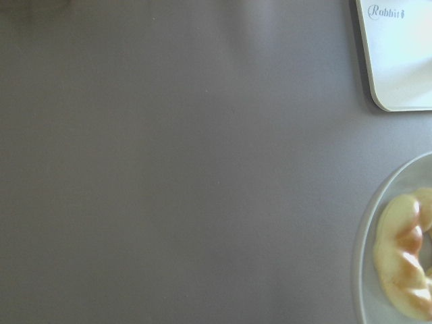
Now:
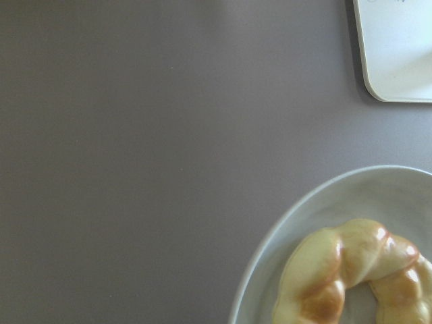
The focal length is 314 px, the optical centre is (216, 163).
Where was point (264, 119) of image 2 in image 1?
[287, 133]
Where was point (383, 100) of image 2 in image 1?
[387, 110]
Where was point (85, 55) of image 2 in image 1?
[132, 84]
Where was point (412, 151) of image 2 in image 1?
[414, 155]
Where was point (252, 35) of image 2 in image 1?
[273, 57]
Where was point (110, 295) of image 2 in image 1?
[166, 298]
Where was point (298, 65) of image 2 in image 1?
[313, 82]
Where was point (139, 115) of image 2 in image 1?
[181, 135]
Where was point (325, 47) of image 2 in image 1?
[336, 64]
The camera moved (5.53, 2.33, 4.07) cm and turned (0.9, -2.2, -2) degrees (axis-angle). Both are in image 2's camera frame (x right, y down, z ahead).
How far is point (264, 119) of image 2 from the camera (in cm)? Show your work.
In image 1: (287, 133)
Lens distortion: small
Without the rotation = (287, 133) rotated by (-0.9, 2.2, 2) degrees = (301, 140)
Shift in x = 301 − 264 = 37 px
Pixels from centre = 301 − 216 = 85 px
Depth = (focal length × move right − pixels from centre × move ahead) / shift = (314 × 5.53 − 85 × 4.07) / 37 = (1736.42 − 345.95) / 37 = 1390.47 / 37 = 37.6 cm
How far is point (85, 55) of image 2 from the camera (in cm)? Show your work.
In image 1: (132, 84)
Lens distortion: small
Without the rotation = (132, 84) rotated by (-0.9, 2.2, 2) degrees = (148, 87)
Shift in x = 148 − 85 = 63 px
Pixels from centre = 148 − 216 = -68 px
Depth = (focal length × move right − pixels from centre × move ahead) / shift = (314 × 5.53 − (-68) × 4.07) / 63 = (1736.42 − (-276.76)) / 63 = 2013.18 / 63 = 32.0 cm
